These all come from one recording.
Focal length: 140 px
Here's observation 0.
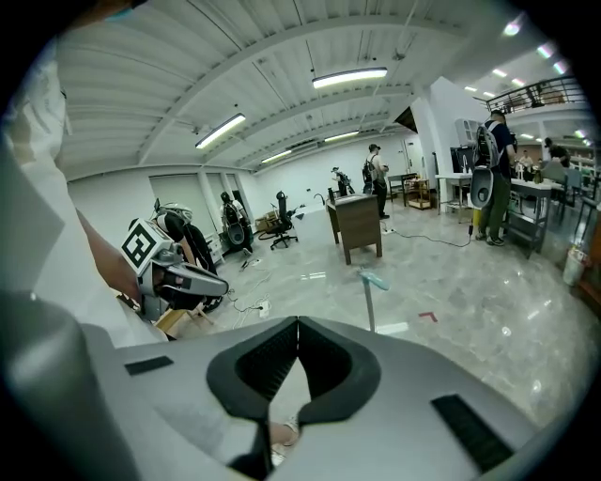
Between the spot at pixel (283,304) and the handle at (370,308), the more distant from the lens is the spot at pixel (283,304).
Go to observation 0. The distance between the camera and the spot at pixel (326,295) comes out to four feet.
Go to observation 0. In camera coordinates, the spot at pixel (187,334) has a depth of four feet.
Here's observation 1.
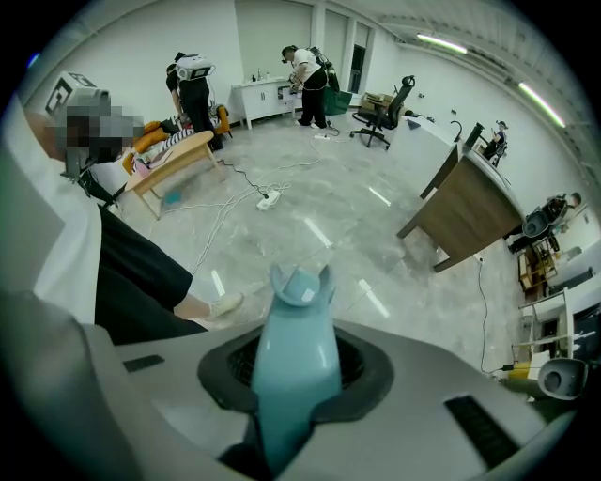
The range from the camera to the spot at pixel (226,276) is three feet.
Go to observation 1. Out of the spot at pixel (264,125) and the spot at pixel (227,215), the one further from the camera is the spot at pixel (264,125).
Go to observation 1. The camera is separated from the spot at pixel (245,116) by six feet.
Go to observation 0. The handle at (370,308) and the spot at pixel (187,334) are six feet apart.
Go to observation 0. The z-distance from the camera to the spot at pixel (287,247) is nine feet.
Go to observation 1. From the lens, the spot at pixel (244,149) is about six feet away.
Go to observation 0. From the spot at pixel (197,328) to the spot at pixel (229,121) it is ten feet.
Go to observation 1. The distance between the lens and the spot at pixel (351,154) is six feet.
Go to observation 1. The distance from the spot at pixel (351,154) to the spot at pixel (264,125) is six feet.
